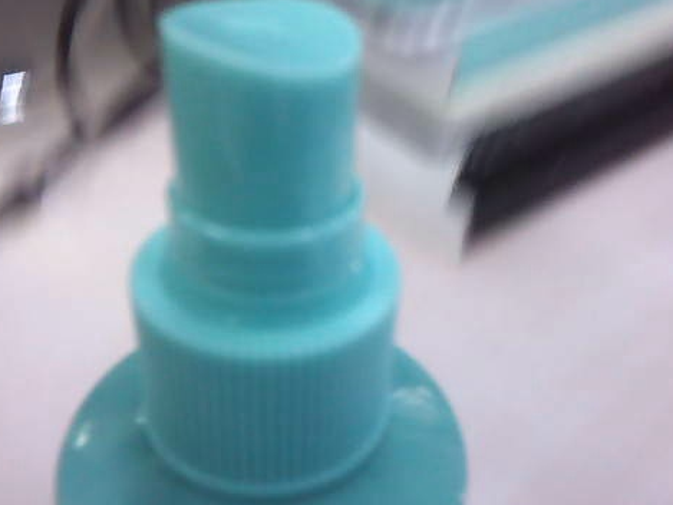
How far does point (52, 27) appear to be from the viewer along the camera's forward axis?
15.98 inches

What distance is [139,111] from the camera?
16.14 inches

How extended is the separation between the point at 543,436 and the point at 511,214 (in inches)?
5.28

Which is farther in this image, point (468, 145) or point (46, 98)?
point (46, 98)

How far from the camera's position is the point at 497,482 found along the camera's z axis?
232mm

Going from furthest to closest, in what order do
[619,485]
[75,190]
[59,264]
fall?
[75,190]
[59,264]
[619,485]

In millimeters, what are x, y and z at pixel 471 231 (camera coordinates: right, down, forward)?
(69, -11, 332)

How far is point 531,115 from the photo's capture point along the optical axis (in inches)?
13.58

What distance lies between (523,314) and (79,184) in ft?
0.780

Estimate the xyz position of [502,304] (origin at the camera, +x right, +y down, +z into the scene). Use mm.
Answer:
(77, 24, 300)

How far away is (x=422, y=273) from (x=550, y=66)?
0.137 m

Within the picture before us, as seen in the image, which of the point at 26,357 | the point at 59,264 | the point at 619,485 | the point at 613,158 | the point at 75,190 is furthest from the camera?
the point at 613,158

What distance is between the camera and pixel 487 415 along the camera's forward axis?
25.4cm

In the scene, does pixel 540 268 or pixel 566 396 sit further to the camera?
pixel 540 268

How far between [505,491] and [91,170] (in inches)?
10.55

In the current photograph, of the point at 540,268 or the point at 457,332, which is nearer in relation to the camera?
the point at 457,332

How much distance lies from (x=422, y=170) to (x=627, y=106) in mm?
139

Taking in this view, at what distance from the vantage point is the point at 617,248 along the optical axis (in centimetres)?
33.4

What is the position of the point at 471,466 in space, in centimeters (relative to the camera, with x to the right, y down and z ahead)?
(4.9, 7.8, 23.7)

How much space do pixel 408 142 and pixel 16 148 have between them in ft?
0.722

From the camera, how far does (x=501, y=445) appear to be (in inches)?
9.60

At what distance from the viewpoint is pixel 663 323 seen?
11.67 inches

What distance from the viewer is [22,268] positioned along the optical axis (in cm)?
30.1
